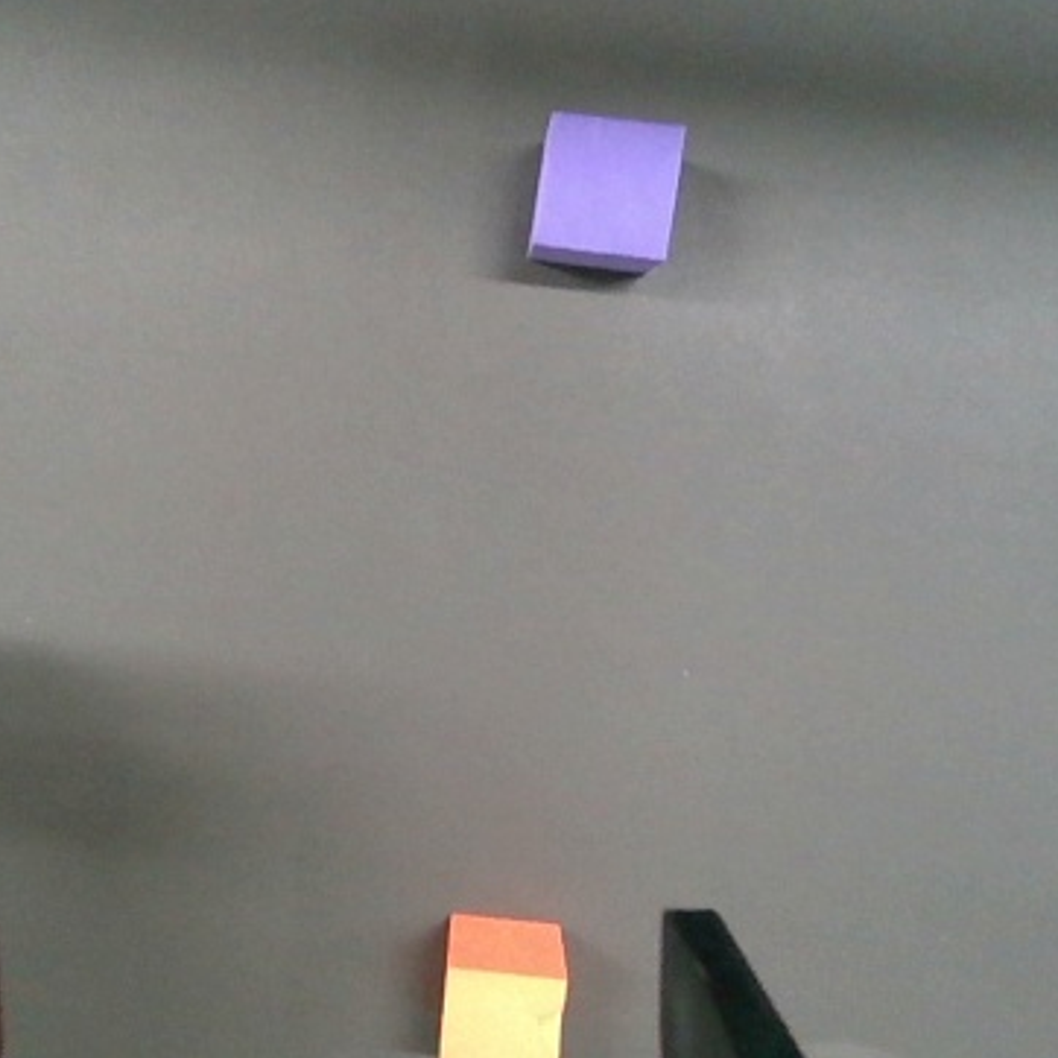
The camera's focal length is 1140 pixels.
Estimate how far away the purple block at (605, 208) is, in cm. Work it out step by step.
Real span ≈ 6.5 cm
Edge pixels: (597, 266), (618, 118)
Apparent span = sqrt((618 - 597)^2 + (266 - 118)^2) = 149 px
Distance from the camera = focal length * real span / apparent span = 1140 * 6.5 / 149 = 49.7 cm
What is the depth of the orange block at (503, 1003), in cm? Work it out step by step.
Real span ≈ 5.8 cm
Edge pixels: (446, 999), (563, 1009)
Apparent span = sqrt((563 - 446)^2 + (1009 - 999)^2) = 117 px
Distance from the camera = focal length * real span / apparent span = 1140 * 5.8 / 117 = 56.5 cm
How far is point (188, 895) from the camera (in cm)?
63.4
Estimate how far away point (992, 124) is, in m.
0.546
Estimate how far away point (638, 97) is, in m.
0.559
